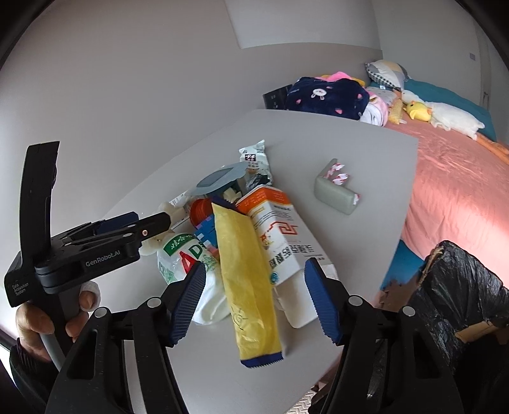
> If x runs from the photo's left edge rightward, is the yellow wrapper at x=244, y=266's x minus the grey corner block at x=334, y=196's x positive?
no
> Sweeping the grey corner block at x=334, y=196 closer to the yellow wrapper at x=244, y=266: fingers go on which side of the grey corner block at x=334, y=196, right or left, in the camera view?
right
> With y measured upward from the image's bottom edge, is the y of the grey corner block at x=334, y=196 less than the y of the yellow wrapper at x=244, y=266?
no
